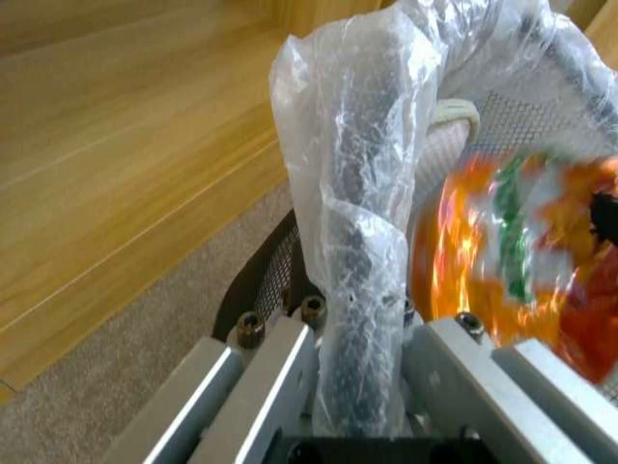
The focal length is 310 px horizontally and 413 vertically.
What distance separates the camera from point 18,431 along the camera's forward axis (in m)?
0.321

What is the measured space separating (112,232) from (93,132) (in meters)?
0.124

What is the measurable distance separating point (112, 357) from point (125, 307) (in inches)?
1.91

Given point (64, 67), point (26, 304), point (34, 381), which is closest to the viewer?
point (26, 304)

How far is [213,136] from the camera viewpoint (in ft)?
1.450

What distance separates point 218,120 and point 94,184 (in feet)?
0.568

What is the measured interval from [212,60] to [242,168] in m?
0.185

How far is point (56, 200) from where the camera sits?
0.340m

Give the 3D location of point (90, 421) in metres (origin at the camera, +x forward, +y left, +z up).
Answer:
(0.338, 0.238, -0.153)

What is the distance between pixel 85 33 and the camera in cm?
46.3

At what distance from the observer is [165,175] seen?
39.2 centimetres

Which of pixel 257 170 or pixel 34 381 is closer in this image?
pixel 34 381

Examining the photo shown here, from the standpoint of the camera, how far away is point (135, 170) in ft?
1.258

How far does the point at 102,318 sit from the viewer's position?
1.234 feet

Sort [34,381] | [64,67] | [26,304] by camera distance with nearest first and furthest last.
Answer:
[26,304] < [34,381] < [64,67]

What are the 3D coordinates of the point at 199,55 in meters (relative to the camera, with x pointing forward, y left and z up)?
(0.520, 0.181, 0.222)

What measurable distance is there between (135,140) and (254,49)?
262 millimetres

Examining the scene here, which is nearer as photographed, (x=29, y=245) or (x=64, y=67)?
(x=29, y=245)

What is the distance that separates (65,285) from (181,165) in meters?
0.164

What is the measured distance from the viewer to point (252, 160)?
447 millimetres

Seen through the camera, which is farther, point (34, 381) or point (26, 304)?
point (34, 381)

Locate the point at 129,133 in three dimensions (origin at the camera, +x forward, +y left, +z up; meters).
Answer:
(0.407, 0.234, 0.098)

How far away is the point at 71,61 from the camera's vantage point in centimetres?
43.9
